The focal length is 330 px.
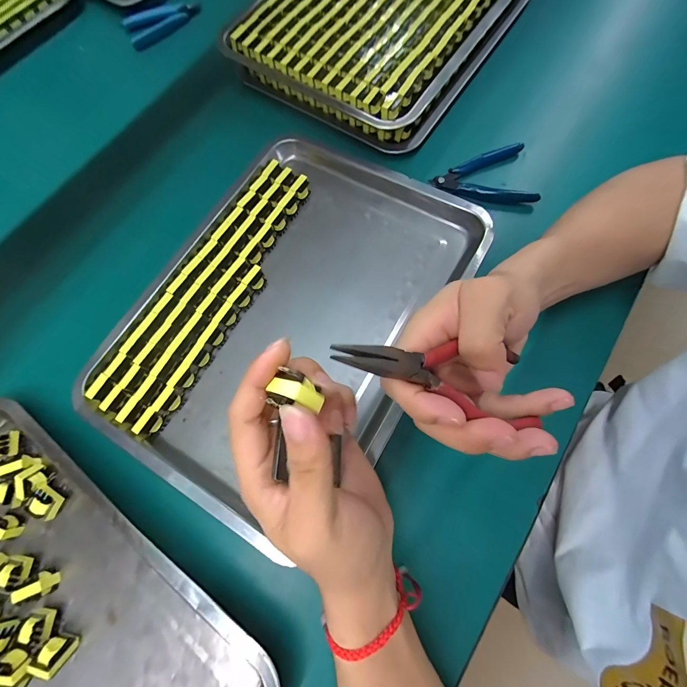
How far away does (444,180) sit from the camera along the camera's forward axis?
1.263ft

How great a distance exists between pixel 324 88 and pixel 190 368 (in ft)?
1.165

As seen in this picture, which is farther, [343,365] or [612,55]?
[612,55]

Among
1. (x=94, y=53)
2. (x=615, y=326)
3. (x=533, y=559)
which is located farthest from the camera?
(x=94, y=53)

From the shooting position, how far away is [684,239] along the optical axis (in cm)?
25.5

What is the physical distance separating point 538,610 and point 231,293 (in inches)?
20.06

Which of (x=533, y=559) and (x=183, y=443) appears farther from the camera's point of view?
(x=533, y=559)

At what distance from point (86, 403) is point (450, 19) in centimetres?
60.1

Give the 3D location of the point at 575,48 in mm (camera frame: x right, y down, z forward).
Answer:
(444, -567, 626)

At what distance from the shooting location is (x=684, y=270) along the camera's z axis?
0.879ft

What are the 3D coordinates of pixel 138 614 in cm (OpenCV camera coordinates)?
(-16.9, 22.3, 26.9)

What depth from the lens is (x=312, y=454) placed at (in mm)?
148

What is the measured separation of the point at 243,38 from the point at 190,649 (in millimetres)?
641

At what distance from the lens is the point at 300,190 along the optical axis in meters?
0.380

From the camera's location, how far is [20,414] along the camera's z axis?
0.309 meters

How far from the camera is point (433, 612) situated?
26.2 cm

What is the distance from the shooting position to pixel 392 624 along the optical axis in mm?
186

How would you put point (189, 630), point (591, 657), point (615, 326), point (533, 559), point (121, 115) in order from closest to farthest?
point (591, 657), point (189, 630), point (615, 326), point (533, 559), point (121, 115)

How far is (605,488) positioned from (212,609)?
37.3 centimetres

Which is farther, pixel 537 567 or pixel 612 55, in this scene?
pixel 612 55

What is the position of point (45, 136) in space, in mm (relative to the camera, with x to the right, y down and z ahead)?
(-507, -352, 554)

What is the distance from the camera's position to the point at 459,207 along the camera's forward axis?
0.359 metres

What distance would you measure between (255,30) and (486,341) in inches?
19.41
